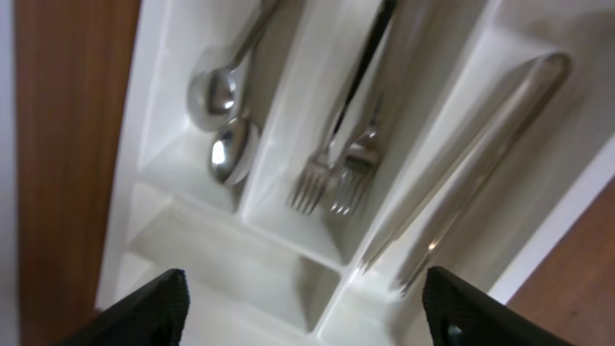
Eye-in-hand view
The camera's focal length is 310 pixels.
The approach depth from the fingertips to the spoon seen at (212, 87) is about 8 inches.
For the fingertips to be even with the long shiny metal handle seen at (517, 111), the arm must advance 6 inches.
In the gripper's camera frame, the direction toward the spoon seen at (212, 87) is up.
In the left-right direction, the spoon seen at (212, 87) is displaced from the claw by 3 inches left.
